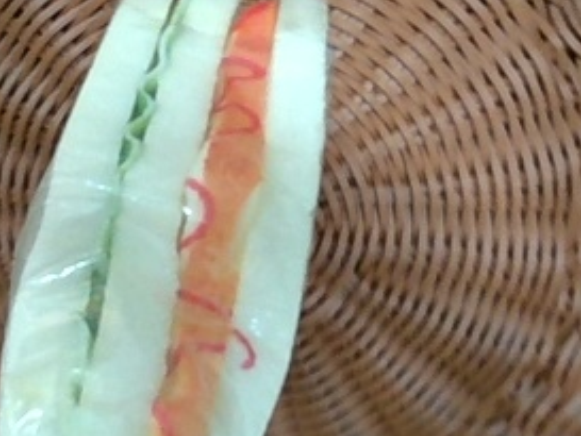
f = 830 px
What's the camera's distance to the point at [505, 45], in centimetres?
25.2
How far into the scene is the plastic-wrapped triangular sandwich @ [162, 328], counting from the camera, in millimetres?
144
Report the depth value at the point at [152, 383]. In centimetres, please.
13.9
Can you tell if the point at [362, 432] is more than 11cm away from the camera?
Yes
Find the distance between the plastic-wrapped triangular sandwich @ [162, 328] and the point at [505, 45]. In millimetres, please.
154
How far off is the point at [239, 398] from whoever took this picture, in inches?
5.6
